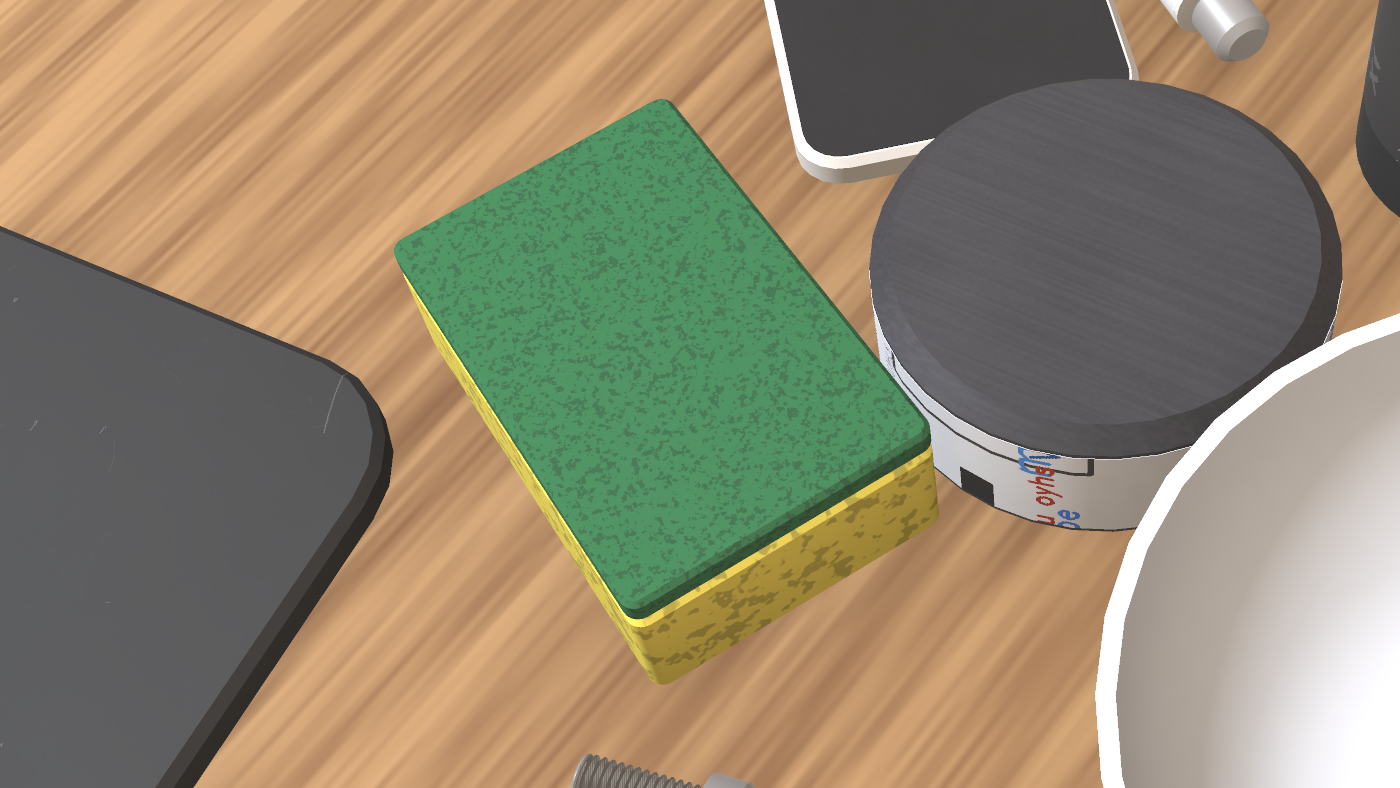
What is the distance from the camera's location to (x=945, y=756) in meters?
0.370

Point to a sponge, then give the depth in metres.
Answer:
[672, 387], 0.380 metres

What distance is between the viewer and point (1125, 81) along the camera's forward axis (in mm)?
400

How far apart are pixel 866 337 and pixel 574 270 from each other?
63mm

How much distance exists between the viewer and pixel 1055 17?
447mm

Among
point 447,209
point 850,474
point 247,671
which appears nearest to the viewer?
point 850,474

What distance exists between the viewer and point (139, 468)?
41.7 centimetres

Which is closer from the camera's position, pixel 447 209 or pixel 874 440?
pixel 874 440

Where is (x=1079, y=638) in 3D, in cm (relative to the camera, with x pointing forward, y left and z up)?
(37.8, -6.8, -4.4)

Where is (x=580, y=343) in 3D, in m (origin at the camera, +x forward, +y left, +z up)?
(0.388, 0.022, 0.009)

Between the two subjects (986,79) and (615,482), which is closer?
(615,482)

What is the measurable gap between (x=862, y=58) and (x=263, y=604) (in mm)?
170

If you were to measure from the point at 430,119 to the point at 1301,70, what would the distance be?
188 mm

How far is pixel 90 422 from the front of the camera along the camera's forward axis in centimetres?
42.4

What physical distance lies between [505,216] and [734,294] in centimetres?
5.0

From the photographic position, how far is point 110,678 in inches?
15.42

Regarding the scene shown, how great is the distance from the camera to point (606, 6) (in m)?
0.479

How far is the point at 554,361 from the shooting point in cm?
38.6
